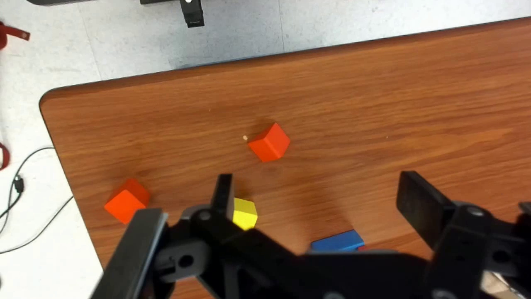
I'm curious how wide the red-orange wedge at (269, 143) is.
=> 39 millimeters.
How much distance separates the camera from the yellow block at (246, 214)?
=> 325 millimeters.
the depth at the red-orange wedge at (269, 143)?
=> 309 millimeters.
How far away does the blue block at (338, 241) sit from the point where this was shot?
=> 382 millimeters.
